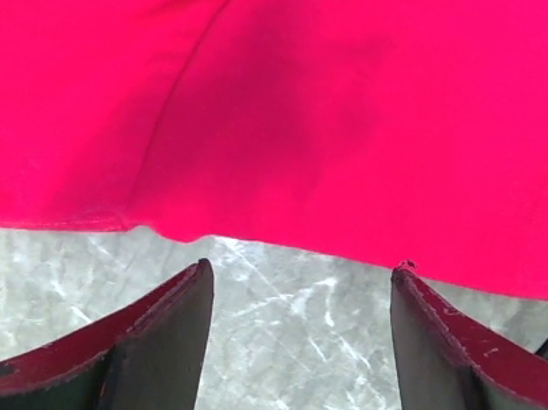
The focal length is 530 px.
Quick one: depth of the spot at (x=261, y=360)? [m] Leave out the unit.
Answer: 0.236
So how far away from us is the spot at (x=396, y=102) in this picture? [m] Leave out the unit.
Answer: 0.198
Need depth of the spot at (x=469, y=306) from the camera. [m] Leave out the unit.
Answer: 0.240
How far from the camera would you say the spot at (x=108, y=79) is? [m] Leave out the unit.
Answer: 0.182
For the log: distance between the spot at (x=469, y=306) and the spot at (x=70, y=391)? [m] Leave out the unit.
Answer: 0.208
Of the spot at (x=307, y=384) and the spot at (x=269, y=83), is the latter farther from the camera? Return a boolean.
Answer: False
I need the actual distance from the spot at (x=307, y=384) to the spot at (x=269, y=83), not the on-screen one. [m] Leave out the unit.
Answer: 0.139
